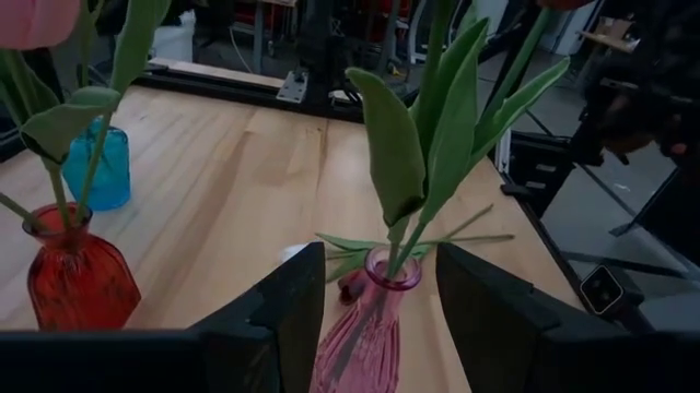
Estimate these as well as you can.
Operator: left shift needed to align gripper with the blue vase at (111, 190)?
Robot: yes
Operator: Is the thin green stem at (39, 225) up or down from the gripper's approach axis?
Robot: The gripper should go down.
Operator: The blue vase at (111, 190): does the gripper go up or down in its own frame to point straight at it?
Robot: Move down.
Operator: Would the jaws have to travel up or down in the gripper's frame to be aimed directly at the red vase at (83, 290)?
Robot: It's down in the gripper's frame.
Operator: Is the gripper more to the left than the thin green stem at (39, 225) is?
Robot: no
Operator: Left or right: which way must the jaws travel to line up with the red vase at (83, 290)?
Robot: My answer: left.
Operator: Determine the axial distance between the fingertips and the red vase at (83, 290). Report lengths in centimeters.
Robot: Around 12.6 centimeters forward.
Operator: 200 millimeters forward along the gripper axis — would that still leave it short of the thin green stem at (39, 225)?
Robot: no
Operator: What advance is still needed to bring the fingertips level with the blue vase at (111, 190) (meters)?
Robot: That'd be 0.281 meters.
